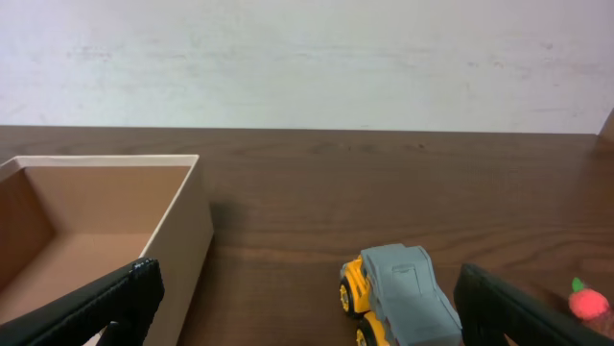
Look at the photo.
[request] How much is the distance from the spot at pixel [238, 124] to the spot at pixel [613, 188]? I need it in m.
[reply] 0.60 m
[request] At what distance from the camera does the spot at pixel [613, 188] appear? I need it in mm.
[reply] 441 mm
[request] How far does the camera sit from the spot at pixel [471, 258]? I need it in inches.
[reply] 13 in
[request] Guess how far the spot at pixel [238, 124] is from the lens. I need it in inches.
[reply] 24 in
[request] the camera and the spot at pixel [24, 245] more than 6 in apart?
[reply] Yes
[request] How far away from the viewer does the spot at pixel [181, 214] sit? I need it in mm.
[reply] 256 mm
